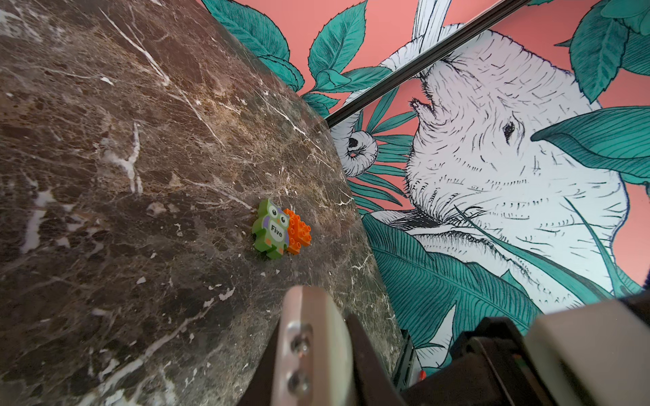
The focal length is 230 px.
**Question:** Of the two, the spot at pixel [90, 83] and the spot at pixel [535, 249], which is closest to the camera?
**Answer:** The spot at pixel [90, 83].

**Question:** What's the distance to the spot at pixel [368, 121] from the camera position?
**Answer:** 84.6 cm.

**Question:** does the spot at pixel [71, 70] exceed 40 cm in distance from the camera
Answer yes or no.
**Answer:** No.

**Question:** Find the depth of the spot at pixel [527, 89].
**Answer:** 62.9 cm.

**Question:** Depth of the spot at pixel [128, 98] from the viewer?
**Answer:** 22.3 cm.

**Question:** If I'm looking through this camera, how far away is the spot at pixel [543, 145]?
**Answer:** 59.8 cm.

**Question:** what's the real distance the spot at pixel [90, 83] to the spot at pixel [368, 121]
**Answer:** 77.1 cm.

